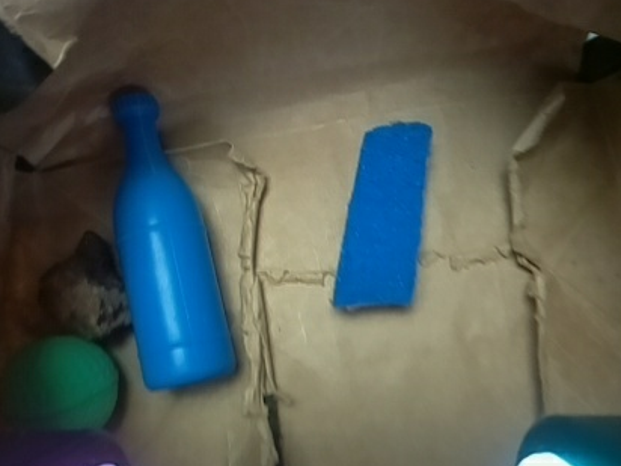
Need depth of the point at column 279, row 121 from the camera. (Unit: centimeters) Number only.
20.5
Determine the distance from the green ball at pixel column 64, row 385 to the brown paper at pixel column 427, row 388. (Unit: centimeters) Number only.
13.0
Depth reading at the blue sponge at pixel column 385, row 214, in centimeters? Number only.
17.8
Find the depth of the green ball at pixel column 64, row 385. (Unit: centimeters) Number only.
16.2
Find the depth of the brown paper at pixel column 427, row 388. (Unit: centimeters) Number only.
18.4
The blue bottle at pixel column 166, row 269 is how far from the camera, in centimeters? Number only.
16.9
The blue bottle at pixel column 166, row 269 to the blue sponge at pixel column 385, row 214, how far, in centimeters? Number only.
7.8
